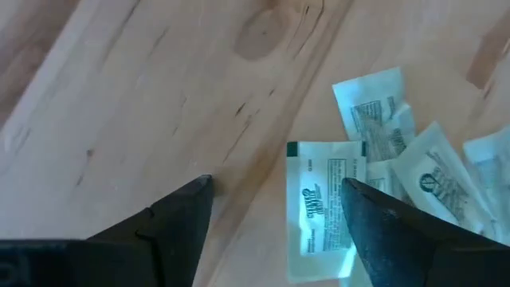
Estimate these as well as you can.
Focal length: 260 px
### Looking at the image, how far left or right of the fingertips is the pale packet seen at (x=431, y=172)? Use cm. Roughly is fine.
Right by 7 centimeters

